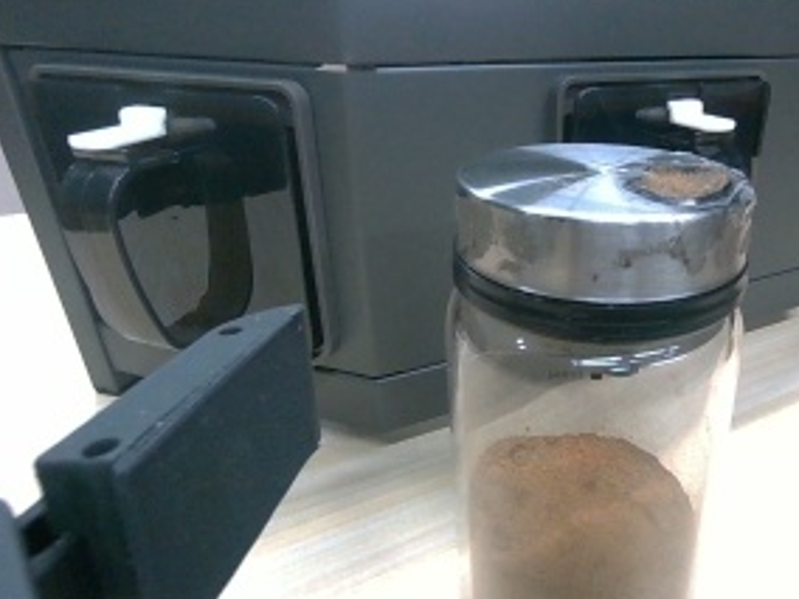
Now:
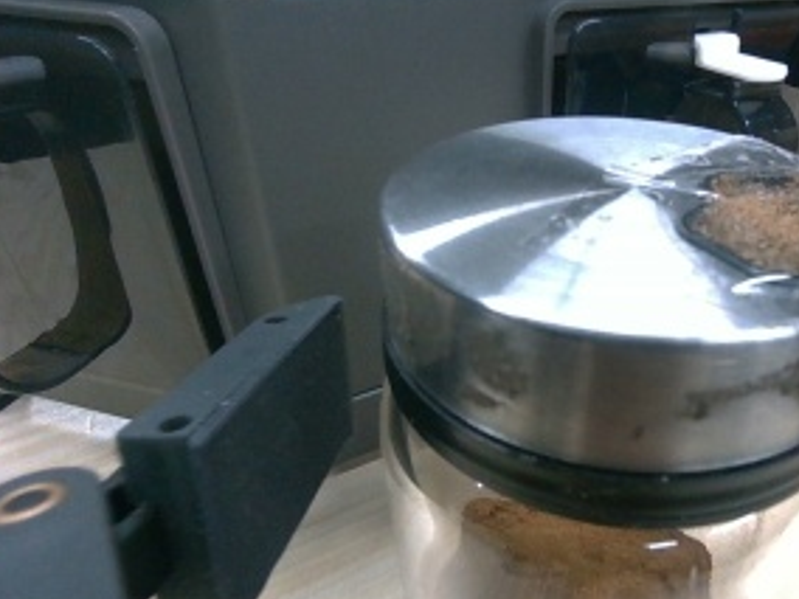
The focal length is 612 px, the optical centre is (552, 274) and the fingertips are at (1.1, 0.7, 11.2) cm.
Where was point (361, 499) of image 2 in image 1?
[411, 460]
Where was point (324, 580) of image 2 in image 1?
[383, 512]
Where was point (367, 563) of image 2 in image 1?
[414, 502]
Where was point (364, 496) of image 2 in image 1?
[413, 458]
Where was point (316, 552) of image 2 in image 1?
[376, 494]
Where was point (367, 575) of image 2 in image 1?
[414, 510]
